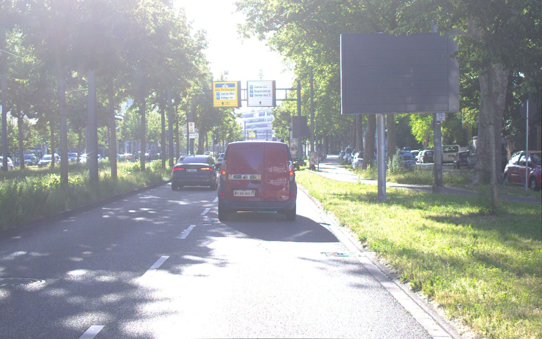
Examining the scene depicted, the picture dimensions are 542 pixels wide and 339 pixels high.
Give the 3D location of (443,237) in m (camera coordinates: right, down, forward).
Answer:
(2.77, 1.13, 15.38)

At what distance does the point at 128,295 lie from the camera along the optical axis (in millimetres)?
10382

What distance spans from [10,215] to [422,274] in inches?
359

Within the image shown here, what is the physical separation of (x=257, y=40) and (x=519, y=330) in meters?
36.9

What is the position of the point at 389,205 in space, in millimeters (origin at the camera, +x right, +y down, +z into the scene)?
(3057, 1002, 24596)

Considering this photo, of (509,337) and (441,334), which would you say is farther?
(441,334)

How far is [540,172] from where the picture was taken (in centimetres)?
3277

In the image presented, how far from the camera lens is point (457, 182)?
3450 centimetres

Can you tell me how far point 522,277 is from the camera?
11.3 metres

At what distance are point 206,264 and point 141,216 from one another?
31.7 ft

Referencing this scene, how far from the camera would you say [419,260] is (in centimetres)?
1289

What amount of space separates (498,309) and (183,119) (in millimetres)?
60708

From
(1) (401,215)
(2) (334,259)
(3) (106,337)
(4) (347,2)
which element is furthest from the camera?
(4) (347,2)

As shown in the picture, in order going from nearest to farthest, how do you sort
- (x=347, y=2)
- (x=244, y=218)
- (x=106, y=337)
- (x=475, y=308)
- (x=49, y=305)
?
(x=106, y=337), (x=475, y=308), (x=49, y=305), (x=244, y=218), (x=347, y=2)

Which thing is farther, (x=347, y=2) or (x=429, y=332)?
(x=347, y=2)

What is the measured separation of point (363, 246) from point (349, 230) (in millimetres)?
3082

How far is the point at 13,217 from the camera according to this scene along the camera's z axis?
18.0 m

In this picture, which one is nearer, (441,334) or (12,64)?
(441,334)

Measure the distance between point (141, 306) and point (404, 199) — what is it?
57.5 ft

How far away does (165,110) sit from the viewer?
59.2 m

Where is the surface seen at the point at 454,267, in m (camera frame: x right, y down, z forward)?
(2.30, 1.25, 12.01)

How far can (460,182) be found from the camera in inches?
1361

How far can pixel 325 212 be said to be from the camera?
81.4 ft
